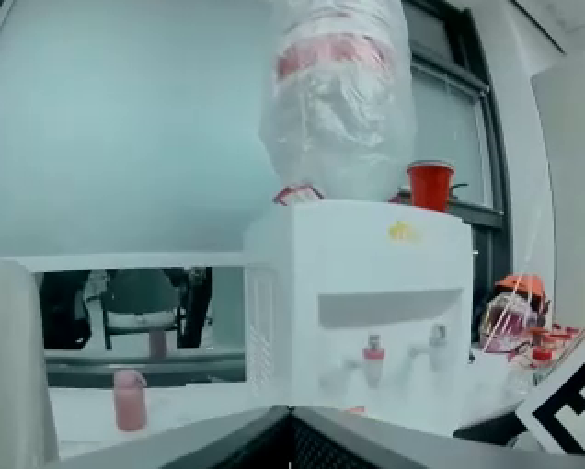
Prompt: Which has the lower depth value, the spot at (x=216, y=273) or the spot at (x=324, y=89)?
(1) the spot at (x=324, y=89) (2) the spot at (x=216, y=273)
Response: (1)

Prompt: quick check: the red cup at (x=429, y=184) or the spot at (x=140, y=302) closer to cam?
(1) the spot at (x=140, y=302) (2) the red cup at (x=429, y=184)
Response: (2)

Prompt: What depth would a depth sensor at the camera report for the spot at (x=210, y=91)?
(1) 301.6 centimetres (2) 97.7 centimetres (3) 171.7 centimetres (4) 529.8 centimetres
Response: (2)

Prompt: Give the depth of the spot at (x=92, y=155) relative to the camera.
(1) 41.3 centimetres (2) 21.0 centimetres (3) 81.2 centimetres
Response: (3)

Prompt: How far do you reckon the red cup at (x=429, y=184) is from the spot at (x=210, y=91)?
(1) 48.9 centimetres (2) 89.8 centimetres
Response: (2)

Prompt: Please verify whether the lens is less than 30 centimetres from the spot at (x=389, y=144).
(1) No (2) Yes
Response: (1)

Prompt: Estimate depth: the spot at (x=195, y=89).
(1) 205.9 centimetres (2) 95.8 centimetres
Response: (2)

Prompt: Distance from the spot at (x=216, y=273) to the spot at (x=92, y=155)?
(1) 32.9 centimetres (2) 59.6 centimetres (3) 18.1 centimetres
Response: (2)

